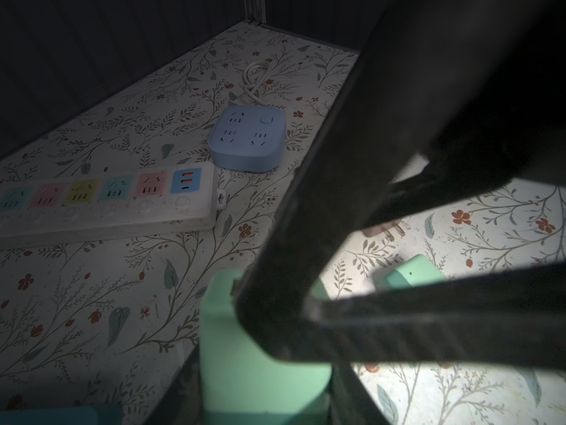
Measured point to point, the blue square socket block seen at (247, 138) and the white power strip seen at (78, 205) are 8.3 inches apart.
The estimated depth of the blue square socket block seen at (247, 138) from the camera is 12.1 inches.
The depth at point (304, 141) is 13.6 inches.
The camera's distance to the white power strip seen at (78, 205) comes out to 10.0 inches.
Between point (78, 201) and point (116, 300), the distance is 4.8 inches.
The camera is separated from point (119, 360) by 7.9 inches.
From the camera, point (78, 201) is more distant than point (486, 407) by 2.7 inches.
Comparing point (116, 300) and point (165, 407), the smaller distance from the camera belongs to point (165, 407).
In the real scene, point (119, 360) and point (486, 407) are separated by 11.6 inches, point to point.
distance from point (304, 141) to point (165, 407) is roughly 12.8 inches
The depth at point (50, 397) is 7.3 inches.
